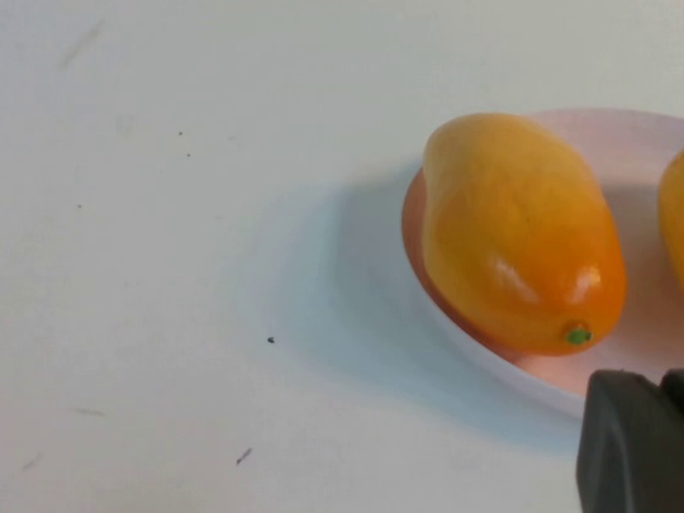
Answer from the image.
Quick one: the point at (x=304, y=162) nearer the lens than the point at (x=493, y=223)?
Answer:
no
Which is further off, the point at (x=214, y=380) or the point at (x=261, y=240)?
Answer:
the point at (x=261, y=240)
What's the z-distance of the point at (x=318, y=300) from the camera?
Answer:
11.8in
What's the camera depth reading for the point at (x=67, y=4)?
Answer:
20.6in
